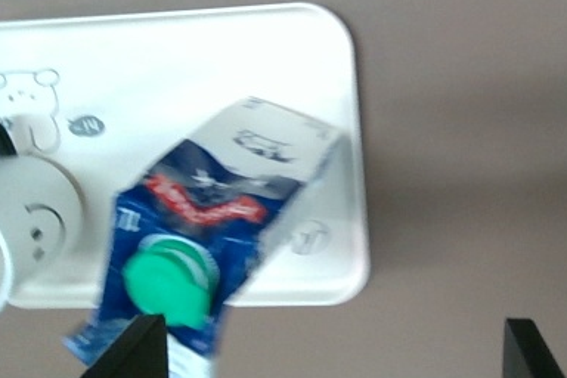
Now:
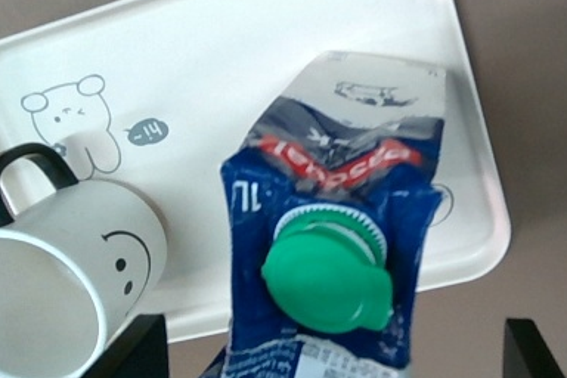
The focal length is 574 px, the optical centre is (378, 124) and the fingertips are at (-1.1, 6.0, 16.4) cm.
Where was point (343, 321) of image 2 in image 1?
[172, 318]
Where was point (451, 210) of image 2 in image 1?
[327, 244]
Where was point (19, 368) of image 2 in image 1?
out of view
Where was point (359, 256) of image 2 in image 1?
[189, 277]
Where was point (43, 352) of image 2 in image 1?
out of view
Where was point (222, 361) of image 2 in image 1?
[85, 331]
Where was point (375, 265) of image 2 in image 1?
[203, 287]
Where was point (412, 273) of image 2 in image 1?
[232, 297]
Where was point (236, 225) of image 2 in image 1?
[118, 239]
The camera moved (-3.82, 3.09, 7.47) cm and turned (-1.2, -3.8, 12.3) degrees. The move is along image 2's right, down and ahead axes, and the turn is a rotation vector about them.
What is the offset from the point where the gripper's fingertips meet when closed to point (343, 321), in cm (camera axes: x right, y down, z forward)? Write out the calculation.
Match in image 1: (172, 318)
Lens distortion: small
Corrected for the turn = (172, 318) rotated by (1.2, 3.8, -12.3) degrees = (258, 336)
Shift in x = 258 − 343 = -85 px
Pixels from centre = 258 − 378 = -120 px
Depth = (focal length × move right − pixels from centre × move ahead) ÷ shift = (574 × (-3.82) − (-120) × 7.47) ÷ (-85) = (-2192.68 − (-896.4)) ÷ (-85) = -1296.28 ÷ (-85) = 15.3 cm
Right of the camera = (x − centre x) × depth ÷ focal length = (343 − 378) × 15.3 ÷ 574 = -0.9 cm
Down from the camera = (y − centre y) × depth ÷ focal length = (321 − 124) × 15.3 ÷ 574 = 5.3 cm
From the fingertips = (right, down, depth) − fingertips = (-0.9, 5.3, 15.3) − (-1.1, 6.0, 16.4) = (0.2, -0.7, -1.1) cm
Is that point where the fingertips would close? yes
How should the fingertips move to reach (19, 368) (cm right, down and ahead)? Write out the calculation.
Match in image 1: out of view, so can't triangulate
Depth by eye ≈ 32.2 cm
Right of the camera ≈ -20.4 cm
Down from the camera ≈ 13.9 cm
From the fingertips = (right, down, depth) − fingertips = (-20.4, 13.9, 32.2) − (-1.1, 6.0, 16.4) = (-19.3, 7.9, 15.8) cm
Is that point where the fingertips would close? no
